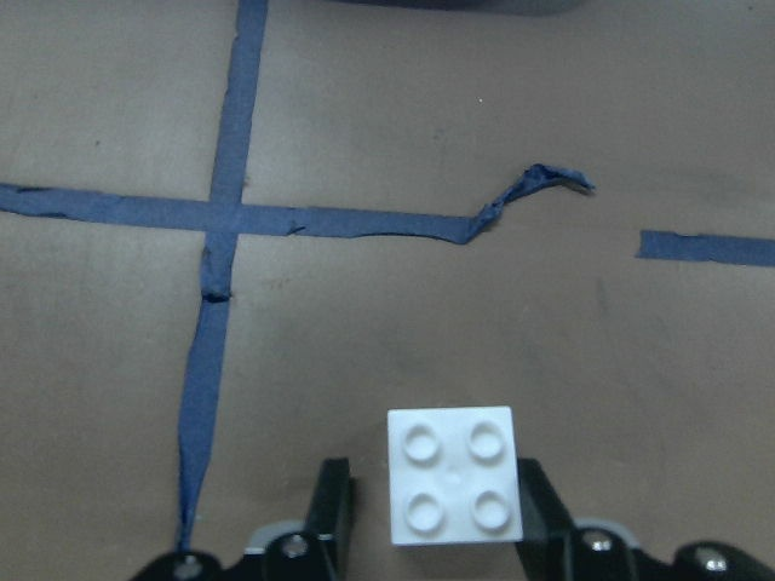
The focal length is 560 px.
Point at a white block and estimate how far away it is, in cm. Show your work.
Location: (453, 454)
Edges: (452, 408), (456, 542)
Span in pixels = √((456 - 452)² + (542 - 408)²) = 134 px
Physical span ≈ 3.2 cm
Depth = focal length · physical span / span in pixels = 560 · 3.2 / 134 = 13.4 cm
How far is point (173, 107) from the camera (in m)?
0.189
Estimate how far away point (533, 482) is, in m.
0.141
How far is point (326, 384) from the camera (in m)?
0.165
